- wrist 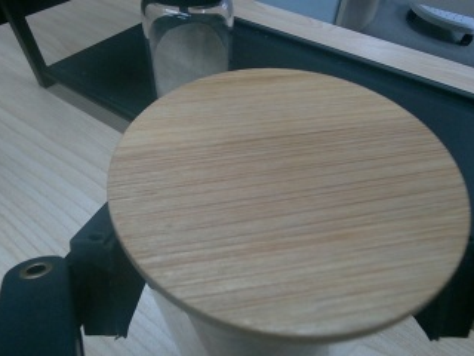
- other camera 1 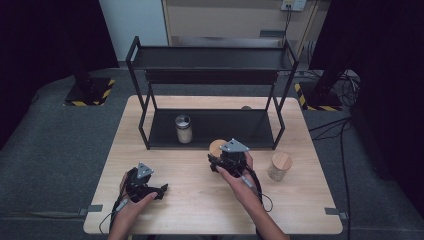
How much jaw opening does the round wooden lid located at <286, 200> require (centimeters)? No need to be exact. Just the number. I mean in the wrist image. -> 8
